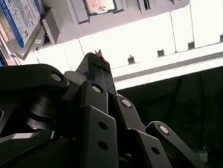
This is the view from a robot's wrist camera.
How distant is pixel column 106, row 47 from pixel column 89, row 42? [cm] 2.5
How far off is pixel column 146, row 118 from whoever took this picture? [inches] 57.1
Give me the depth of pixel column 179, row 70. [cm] 38.6
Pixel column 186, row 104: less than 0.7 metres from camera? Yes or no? No.
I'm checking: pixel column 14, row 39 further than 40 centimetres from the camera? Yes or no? No.
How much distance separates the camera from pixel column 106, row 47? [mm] 365
